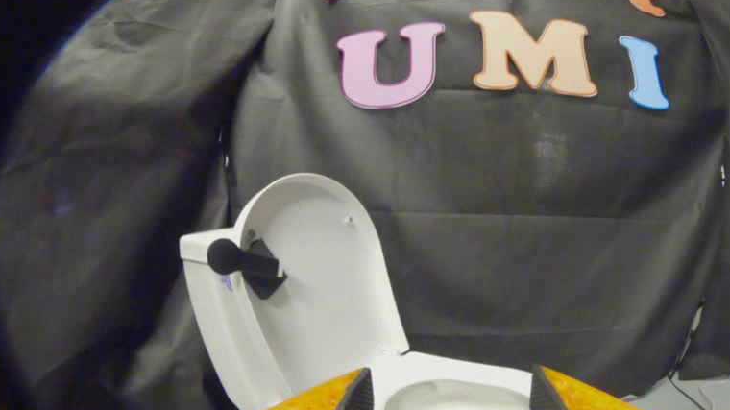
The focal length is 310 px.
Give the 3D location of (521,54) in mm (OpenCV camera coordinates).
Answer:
(386, -513, 719)

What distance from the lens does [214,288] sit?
0.396m

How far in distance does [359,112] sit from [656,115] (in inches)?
36.15

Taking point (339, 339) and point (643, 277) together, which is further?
point (643, 277)

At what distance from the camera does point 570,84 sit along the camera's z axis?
2.266 feet

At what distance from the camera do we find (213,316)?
41.6 centimetres

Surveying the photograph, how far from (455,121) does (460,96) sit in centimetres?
8.5

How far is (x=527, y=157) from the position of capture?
2.482 ft

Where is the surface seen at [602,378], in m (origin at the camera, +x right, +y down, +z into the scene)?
(0.703, 0.612, 0.617)

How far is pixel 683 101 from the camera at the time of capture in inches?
23.28

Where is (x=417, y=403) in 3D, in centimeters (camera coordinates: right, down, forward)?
(6.9, 41.0, 46.0)

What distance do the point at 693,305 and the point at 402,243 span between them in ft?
3.390

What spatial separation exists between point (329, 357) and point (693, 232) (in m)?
1.112

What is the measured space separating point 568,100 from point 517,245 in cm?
50.5

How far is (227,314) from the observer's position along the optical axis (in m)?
0.398

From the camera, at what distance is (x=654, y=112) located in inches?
24.84

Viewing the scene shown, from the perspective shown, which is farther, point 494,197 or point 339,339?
point 494,197

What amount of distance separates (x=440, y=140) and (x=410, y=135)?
0.084 meters

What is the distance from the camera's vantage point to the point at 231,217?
95.0cm

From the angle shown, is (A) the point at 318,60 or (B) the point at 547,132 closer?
(B) the point at 547,132

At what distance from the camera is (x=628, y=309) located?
25.17 inches
